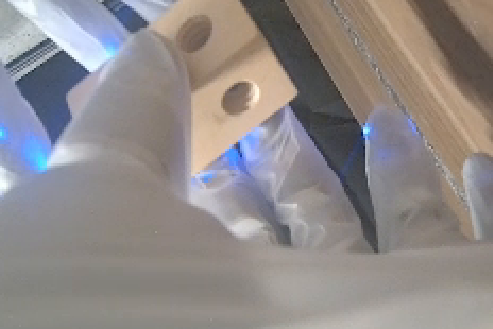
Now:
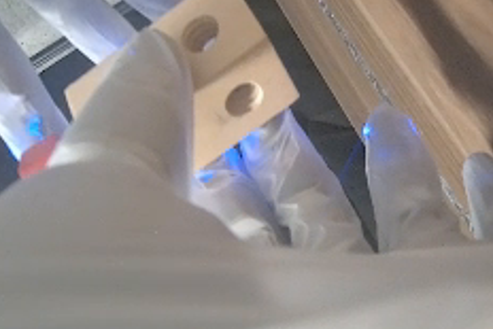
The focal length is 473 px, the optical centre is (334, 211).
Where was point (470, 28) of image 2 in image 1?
[477, 7]
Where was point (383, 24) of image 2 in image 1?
[386, 8]
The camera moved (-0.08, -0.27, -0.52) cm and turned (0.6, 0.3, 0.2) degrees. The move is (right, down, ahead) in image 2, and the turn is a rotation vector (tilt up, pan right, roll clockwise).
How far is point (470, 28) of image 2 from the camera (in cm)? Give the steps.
In image 1: (477, 7)
Lens distortion: small, but non-square pixels can throw off triangulation
Depth ≈ 16.0 cm
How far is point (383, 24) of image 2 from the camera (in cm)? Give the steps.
In image 1: (386, 8)
Lens distortion: small, but non-square pixels can throw off triangulation
Depth ≈ 25.4 cm
